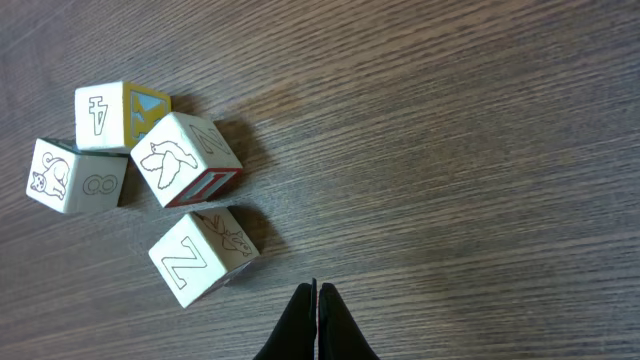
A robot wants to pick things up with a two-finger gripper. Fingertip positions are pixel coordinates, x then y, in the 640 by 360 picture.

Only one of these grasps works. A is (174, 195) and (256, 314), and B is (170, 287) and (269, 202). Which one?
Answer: B

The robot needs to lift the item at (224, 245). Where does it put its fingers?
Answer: [[192, 319], [277, 208]]

